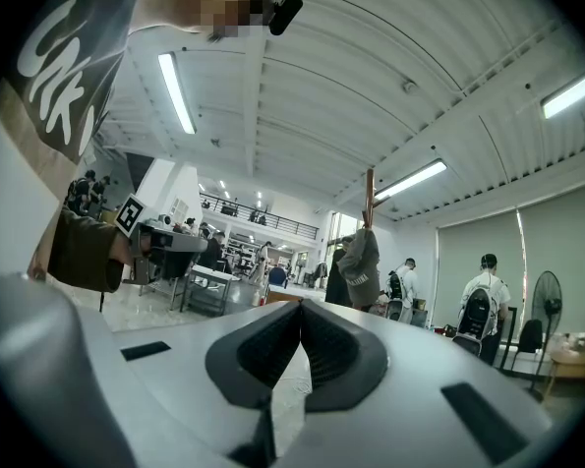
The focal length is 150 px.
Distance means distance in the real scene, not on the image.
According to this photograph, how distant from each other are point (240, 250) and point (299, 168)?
466.3cm

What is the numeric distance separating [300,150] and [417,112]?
5.432ft

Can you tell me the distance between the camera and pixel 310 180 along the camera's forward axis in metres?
2.860

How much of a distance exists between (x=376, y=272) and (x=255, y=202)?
5476 mm

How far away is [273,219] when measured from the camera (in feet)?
19.123

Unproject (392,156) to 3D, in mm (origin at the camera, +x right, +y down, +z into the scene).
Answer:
(1369, -1052, 1632)

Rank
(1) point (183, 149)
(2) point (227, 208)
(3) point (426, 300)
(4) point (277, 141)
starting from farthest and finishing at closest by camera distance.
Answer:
(2) point (227, 208), (1) point (183, 149), (3) point (426, 300), (4) point (277, 141)

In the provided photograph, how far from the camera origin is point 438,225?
2351 mm

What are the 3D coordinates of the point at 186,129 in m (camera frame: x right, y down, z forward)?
(-1.518, -1.440, 1.569)

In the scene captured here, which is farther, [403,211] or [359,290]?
[403,211]

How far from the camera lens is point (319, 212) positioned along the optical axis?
19.757ft

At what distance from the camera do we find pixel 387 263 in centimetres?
360.8

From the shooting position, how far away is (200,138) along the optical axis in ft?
7.187

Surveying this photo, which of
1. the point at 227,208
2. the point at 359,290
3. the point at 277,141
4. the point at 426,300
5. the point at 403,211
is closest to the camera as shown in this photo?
the point at 359,290

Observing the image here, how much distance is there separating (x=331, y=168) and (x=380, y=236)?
295.9 cm

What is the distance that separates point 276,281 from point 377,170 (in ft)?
10.045

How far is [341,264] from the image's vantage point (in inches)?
19.91

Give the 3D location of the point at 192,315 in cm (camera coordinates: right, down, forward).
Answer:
(-162.3, 131.8, 201.7)

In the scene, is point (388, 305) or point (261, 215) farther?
point (261, 215)

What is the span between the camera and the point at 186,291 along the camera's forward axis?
2.141m

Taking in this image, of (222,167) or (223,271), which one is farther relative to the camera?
(223,271)

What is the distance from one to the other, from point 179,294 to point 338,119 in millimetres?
3499

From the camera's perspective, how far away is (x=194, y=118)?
1.743 m
